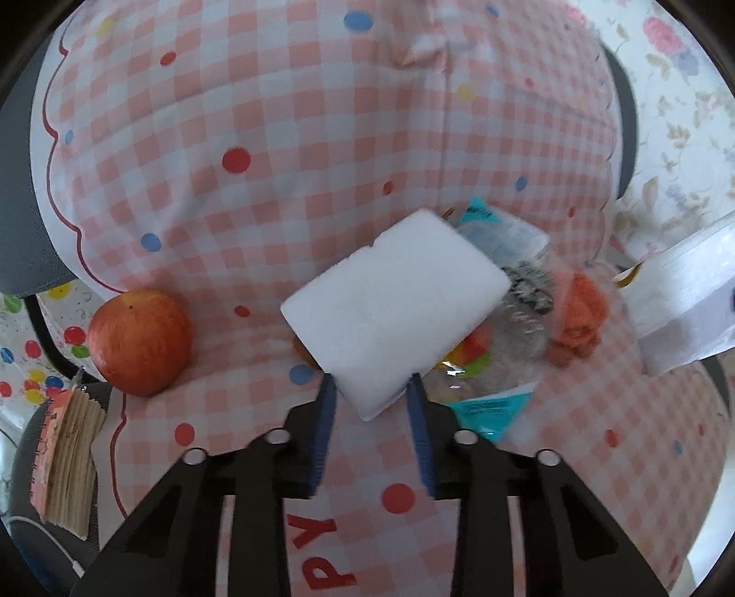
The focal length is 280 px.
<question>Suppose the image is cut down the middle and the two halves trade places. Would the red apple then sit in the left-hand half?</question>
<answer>No.</answer>
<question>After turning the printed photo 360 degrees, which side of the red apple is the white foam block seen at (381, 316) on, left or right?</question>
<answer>Right.</answer>
